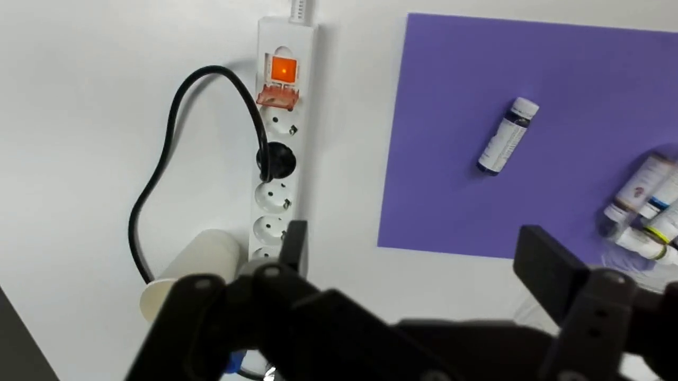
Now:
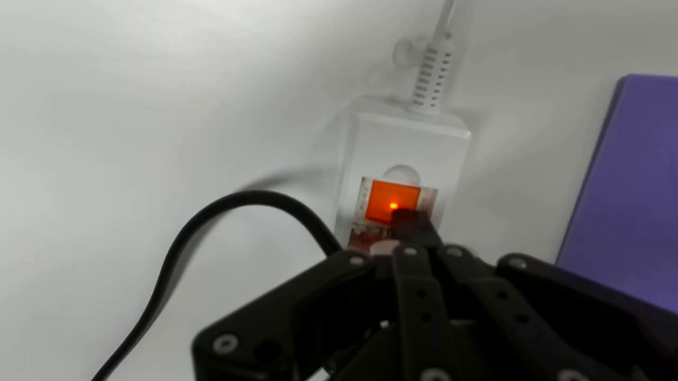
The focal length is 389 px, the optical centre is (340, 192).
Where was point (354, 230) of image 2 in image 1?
[266, 85]
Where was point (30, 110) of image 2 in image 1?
[95, 27]
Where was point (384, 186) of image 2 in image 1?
[278, 59]
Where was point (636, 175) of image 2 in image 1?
[419, 57]
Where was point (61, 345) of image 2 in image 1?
[113, 175]
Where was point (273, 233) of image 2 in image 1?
[229, 97]
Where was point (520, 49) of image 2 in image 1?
out of view
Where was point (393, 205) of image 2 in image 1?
[284, 70]
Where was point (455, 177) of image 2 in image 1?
[310, 53]
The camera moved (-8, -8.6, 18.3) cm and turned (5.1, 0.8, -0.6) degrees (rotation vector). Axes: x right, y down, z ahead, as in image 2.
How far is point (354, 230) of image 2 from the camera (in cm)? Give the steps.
Match in image 1: (266, 85)
Lens distortion: small
With the camera's turn undone = (266, 85) rotated by (-5.1, -0.8, 0.6) degrees = (263, 120)
Shift in y = 120 - 230 = -110 px
Pixels from centre = 120 - 192 = -72 px
Depth = (focal length * move down - pixels from centre * move ahead) / shift = (389 * (-8.6) - (-72) * 18.3) / (-110) = (-3345.4 - (-1317.6)) / (-110) = -2027.8 / (-110) = 18.4 cm
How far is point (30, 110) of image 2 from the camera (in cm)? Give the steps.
Match in image 1: (95, 27)
Lens distortion: small
With the camera's turn undone = (95, 27) rotated by (-5.1, -0.8, 0.6) degrees = (97, 63)
Shift in x = 97 - 30 = 67 px
Pixels from centre = 97 - 340 = -243 px
Depth = (focal length * move right - pixels from centre * move ahead) / shift = (389 * (-8) - (-243) * 18.3) / 67 = (-3112 - (-4446.9)) / 67 = 1334.9 / 67 = 19.9 cm
